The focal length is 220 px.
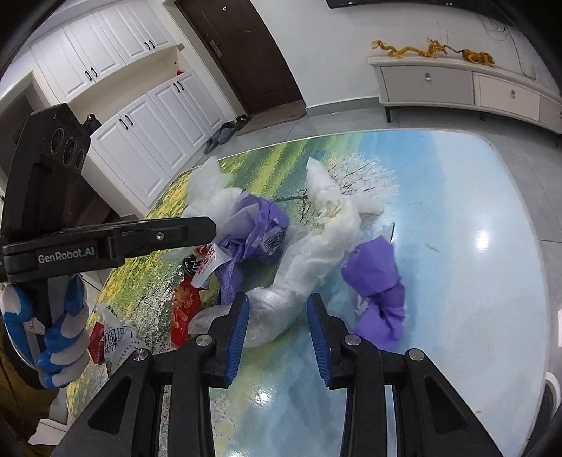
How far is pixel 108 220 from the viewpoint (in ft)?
8.05

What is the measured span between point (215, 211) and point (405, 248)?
136 millimetres

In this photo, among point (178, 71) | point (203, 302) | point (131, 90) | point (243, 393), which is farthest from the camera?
point (178, 71)

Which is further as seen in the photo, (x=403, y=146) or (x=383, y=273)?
(x=403, y=146)

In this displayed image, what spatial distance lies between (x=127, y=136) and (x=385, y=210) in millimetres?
1945

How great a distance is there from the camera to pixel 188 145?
6.127 ft

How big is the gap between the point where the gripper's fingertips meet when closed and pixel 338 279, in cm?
4.4

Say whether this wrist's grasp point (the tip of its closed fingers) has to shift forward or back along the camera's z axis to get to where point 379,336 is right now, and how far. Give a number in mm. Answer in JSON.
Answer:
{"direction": "back", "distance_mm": 38}

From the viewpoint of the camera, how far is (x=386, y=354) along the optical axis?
7.1 centimetres

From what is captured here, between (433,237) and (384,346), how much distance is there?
0.283ft

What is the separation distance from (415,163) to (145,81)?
2541 mm

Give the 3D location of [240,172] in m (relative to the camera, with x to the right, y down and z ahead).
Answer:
(-0.055, -0.106, 0.304)

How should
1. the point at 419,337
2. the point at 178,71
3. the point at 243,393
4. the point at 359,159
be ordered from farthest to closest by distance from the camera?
1. the point at 178,71
2. the point at 359,159
3. the point at 243,393
4. the point at 419,337

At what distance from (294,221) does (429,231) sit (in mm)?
115

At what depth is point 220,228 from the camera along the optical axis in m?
0.15

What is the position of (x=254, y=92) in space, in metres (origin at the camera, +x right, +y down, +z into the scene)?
(-0.264, -1.737, 2.029)

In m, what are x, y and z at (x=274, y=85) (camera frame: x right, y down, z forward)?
(-0.029, -1.715, 1.870)

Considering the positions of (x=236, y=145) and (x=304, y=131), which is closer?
(x=304, y=131)

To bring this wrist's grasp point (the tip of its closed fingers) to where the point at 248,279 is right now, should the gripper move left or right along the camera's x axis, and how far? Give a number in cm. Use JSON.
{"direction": "left", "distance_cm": 2.5}

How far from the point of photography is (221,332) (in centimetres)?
8.4

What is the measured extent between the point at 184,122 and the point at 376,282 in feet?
7.54

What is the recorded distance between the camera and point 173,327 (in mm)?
147

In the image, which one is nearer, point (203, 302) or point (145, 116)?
point (203, 302)

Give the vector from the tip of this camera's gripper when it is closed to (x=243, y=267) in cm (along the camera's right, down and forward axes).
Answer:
(-3.0, -1.7, 5.6)

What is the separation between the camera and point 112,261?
7.9 cm

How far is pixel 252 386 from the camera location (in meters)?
0.12

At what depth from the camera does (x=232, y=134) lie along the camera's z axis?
6.741 feet
